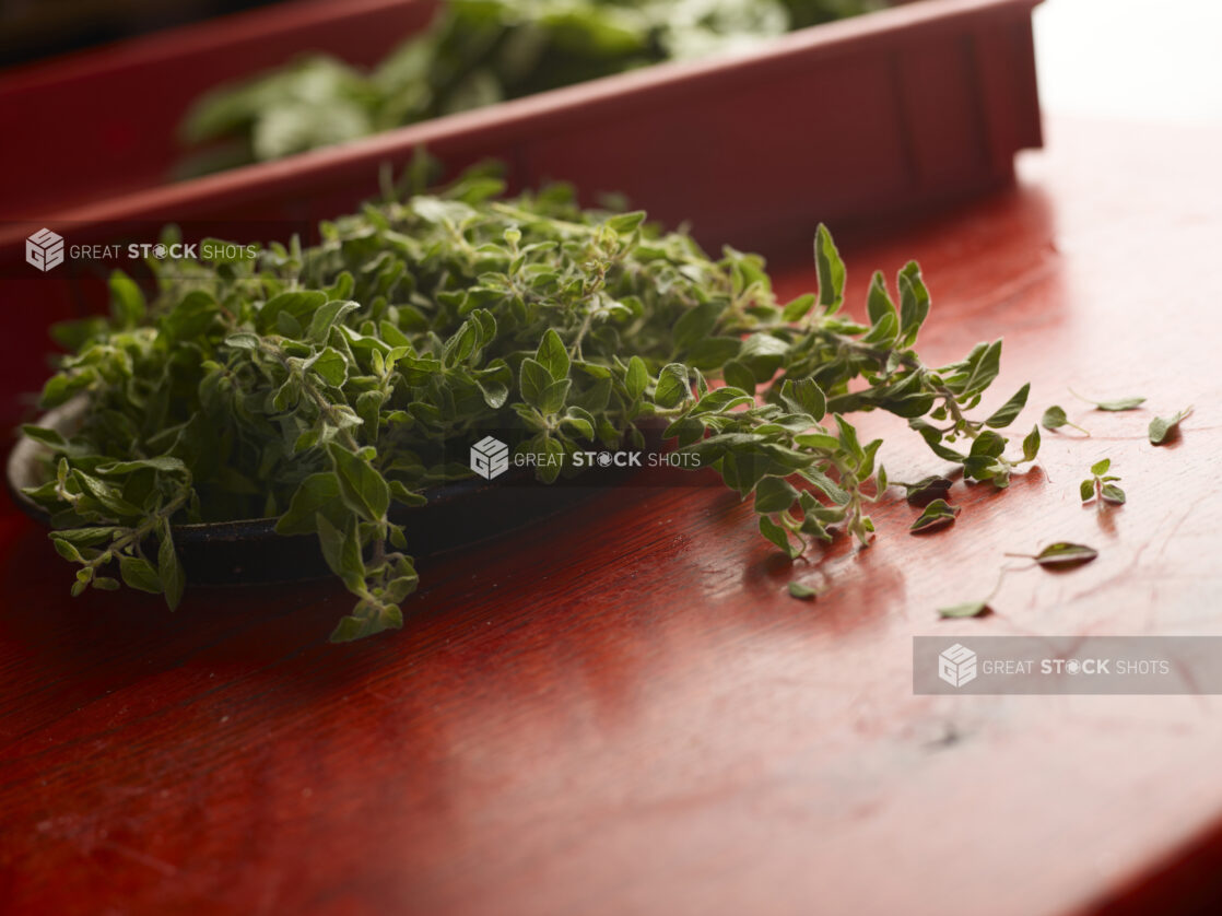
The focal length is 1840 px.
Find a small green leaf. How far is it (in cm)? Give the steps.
Location: (829, 270)
Opposite edges: (822, 224), (834, 312)
Size in pixels = √((834 - 822)² + (312 - 224)²) = 89 px
True size ≈ 2.5 cm
Depth = focal length × true size / size in pixels = 1840 × 2.5 / 89 = 51.7 cm
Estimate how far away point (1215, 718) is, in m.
0.402
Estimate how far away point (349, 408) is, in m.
0.472
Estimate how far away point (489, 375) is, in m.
0.491
